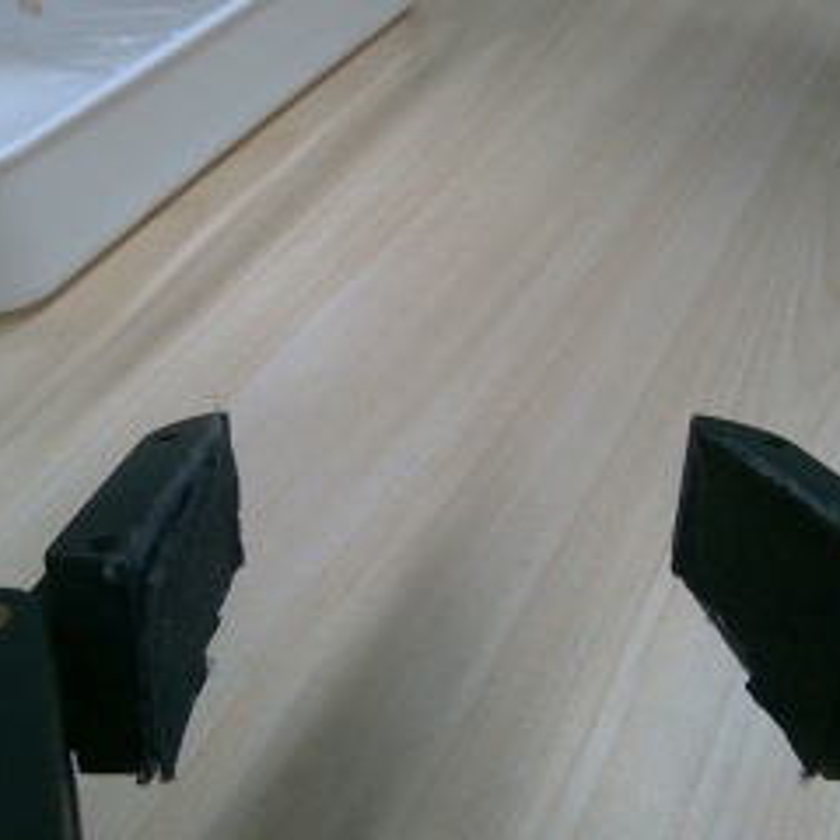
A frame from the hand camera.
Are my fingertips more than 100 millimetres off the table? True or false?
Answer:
False
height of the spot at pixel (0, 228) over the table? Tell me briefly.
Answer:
The spot at pixel (0, 228) is 32 millimetres above the table.
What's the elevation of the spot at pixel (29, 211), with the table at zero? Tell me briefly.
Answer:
The spot at pixel (29, 211) is 33 millimetres above the table.
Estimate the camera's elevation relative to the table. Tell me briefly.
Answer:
The camera is 156 millimetres above the table.
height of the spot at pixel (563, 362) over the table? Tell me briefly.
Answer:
The spot at pixel (563, 362) is 0 millimetres above the table.
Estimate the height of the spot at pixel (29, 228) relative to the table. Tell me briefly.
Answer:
Measured up from the table, the spot at pixel (29, 228) is at 28 millimetres.
